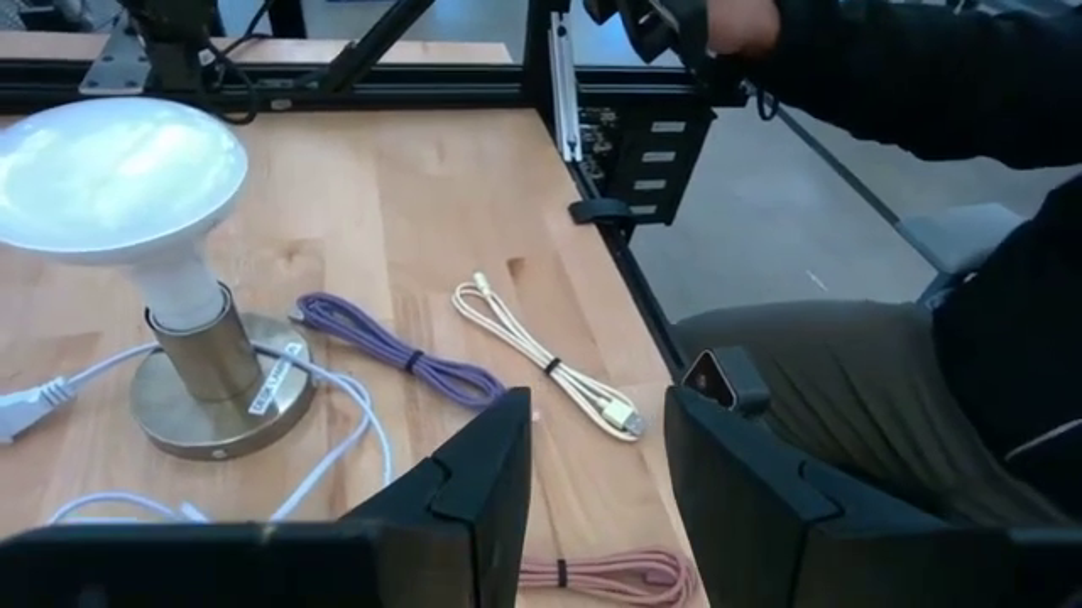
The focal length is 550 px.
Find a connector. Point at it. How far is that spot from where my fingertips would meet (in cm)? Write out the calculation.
Where the fingertips would meet: pixel (596, 405), depth ~ 11.0 cm
Connector: pixel (621, 416), depth ~ 35.5 cm
Forward = object depth - fingertip depth = 35.5 - 11.0 = 24.5 cm
Right of the fingertips ~ 3.9 cm
Down from the fingertips ~ 5.0 cm
Straight-line distance = sqrt(forward**2 + right**2 + down**2) = sqrt(24.5**2 + 3.9**2 + 5.0**2) = 25.3 cm
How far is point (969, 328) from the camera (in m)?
0.60
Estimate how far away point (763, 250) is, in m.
1.84
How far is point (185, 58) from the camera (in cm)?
51.2
